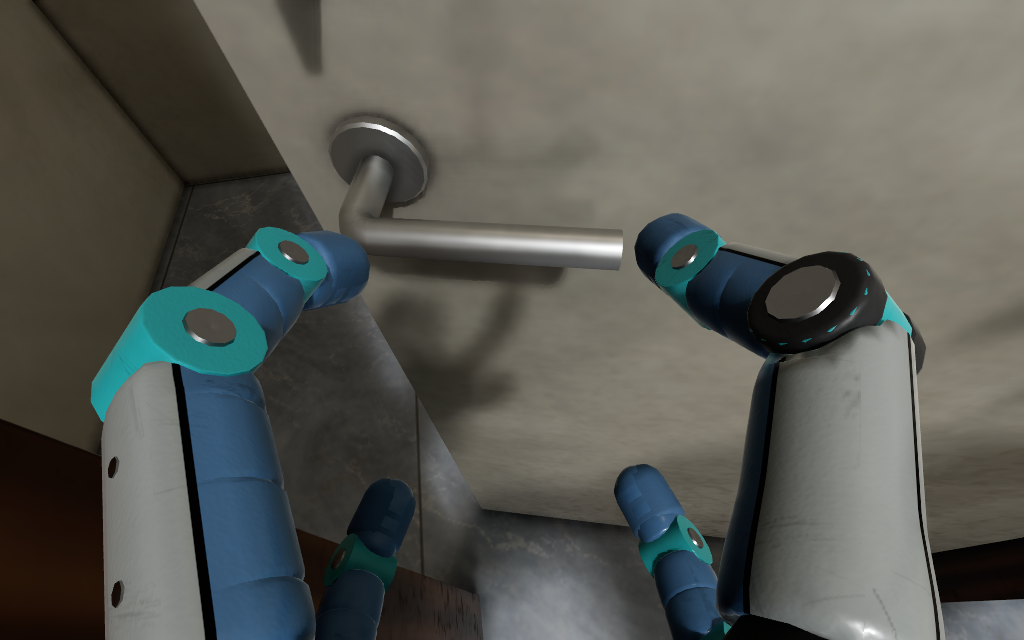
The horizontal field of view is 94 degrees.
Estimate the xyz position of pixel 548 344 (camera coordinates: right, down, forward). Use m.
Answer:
(0.031, 0.021, 0.405)

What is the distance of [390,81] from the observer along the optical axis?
0.710ft

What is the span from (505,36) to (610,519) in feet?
3.309

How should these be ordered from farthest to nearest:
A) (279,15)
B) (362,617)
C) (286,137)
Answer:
(286,137) > (279,15) > (362,617)

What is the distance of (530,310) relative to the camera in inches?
14.30

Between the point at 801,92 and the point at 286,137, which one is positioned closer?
the point at 801,92

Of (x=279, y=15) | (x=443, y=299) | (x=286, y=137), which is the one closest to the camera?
(x=279, y=15)

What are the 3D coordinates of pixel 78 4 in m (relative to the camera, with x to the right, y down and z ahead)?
(-1.149, -0.836, 1.266)

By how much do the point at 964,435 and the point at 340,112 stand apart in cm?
60.0

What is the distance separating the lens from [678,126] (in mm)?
218

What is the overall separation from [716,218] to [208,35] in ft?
5.464

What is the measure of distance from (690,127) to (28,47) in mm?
1754

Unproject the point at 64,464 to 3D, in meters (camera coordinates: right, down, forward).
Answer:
(-0.128, 0.041, 0.136)

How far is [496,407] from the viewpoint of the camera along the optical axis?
0.544 meters

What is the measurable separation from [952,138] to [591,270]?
18.1 cm

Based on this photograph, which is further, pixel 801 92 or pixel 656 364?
pixel 656 364

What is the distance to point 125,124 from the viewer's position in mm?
1515

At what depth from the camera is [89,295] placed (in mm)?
1286

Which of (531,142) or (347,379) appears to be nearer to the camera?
(531,142)

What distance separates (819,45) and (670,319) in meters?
0.198

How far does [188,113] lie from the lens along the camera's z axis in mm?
1552

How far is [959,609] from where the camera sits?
95.4 centimetres

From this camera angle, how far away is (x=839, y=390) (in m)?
0.050
